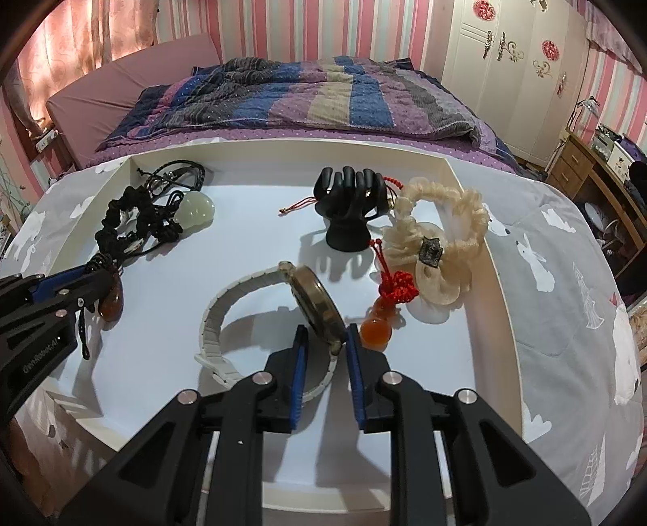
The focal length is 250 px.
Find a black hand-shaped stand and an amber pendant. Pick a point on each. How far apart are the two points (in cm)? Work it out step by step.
Black hand-shaped stand: pixel (356, 194), depth ≈ 14.1 cm
Amber pendant: pixel (111, 307), depth ≈ 12.5 cm
Offset in the image plane ≈ 18.2 cm
Depth offset = 14.1 - 12.5 = 1.6 cm
Distance = √(offset in the image plane² + depth offset²) = √(18.2² + 1.6²) = 18.3 cm
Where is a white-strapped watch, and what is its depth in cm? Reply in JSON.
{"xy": [318, 307], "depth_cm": 10.4}
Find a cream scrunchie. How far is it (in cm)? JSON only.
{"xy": [441, 285], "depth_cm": 14.0}
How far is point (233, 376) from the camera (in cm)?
10.4
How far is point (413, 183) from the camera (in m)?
0.158
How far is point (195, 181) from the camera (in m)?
0.196
